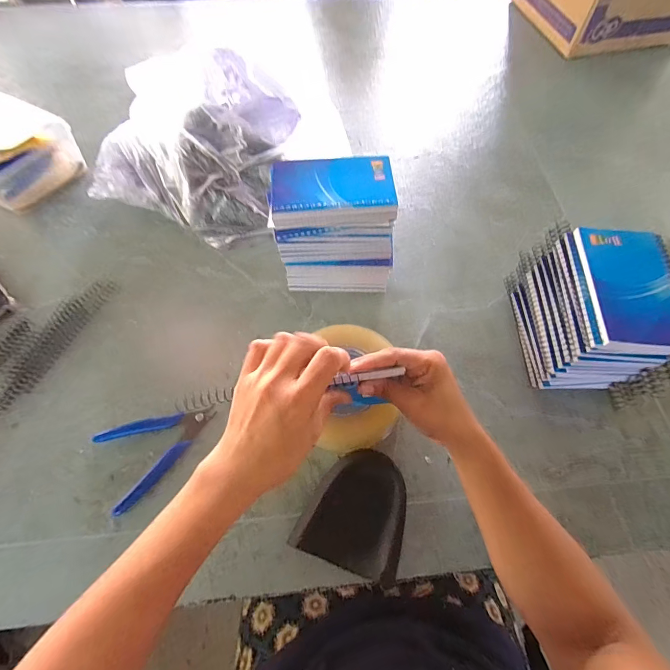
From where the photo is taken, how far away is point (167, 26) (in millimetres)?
859

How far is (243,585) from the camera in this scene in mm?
358

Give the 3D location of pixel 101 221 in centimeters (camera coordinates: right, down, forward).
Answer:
(-35.1, -17.5, 59.1)

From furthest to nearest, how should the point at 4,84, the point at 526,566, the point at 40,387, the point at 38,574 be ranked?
the point at 4,84 → the point at 40,387 → the point at 38,574 → the point at 526,566

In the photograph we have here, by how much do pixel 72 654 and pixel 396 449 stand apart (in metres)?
0.288

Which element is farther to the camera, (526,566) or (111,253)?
(111,253)

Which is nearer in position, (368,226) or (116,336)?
(368,226)

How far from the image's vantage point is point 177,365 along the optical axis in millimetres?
466

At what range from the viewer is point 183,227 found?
0.565m

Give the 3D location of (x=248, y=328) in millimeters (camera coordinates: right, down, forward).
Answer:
(-108, -10, 484)

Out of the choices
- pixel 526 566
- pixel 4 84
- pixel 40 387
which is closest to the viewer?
pixel 526 566

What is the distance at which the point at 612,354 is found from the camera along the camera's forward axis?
315 mm

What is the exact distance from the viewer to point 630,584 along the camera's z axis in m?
1.076

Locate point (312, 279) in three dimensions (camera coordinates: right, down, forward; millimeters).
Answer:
(-27, -76, 500)

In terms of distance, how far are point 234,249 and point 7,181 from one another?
0.361m

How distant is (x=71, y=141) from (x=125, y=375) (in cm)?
42.8

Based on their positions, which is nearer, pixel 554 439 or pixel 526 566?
pixel 526 566

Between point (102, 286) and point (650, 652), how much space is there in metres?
0.686

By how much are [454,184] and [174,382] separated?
0.507m

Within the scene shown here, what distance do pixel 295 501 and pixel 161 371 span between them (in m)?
0.226

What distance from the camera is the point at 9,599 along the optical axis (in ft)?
1.220

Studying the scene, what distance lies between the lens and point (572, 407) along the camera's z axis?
16.00 inches

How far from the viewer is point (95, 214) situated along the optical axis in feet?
1.969
